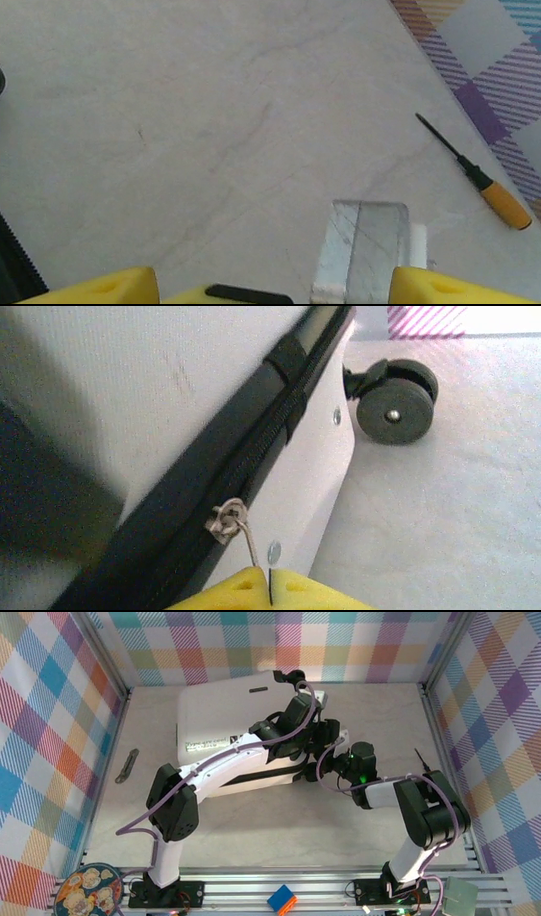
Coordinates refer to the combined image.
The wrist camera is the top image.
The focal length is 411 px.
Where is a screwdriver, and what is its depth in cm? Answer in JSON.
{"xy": [500, 200], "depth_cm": 42.5}
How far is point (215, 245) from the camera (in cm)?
31.3
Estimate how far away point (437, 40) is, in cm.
57.5
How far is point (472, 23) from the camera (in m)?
0.528
